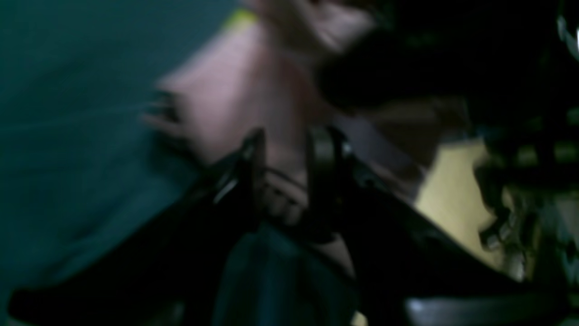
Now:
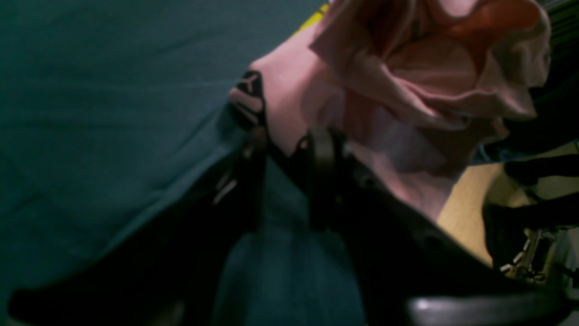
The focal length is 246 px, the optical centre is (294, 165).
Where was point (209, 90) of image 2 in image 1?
[132, 118]
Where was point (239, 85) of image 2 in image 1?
[162, 110]
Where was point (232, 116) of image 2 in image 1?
[159, 144]
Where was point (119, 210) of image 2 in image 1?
[36, 266]
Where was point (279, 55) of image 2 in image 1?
[207, 72]
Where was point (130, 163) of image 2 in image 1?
[43, 211]
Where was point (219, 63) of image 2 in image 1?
[140, 85]
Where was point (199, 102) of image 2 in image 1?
[121, 133]
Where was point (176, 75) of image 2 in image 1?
[89, 105]
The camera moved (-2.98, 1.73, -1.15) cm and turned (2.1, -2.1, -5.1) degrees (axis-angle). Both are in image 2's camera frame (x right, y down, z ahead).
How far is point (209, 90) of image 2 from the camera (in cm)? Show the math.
Same point in image 1: (132, 118)
Lens distortion: small
Corrected for the turn = (132, 118) rotated by (-2.1, 2.1, 5.1) degrees = (150, 115)
Parallax in x = 150 - 209 = -59 px
Pixels from centre = 150 - 294 = -144 px
Depth = (focal length × move right - pixels from centre × move ahead) / parallax = (246 × (-2.98) - (-144) × (-1.15)) / (-59) = (-733.08 - 165.6) / (-59) = -898.68 / (-59) = 15.2 cm
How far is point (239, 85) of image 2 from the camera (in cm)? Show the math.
Same point in image 1: (162, 110)
Lens distortion: small
Corrected for the turn = (162, 110) rotated by (-2.1, 2.1, 5.1) degrees = (179, 110)
Parallax in x = 179 - 239 = -60 px
Pixels from centre = 179 - 294 = -115 px
Depth = (focal length × move right - pixels from centre × move ahead) / parallax = (246 × (-2.98) - (-115) × (-1.15)) / (-60) = (-733.08 - 132.25) / (-60) = -865.33 / (-60) = 14.4 cm
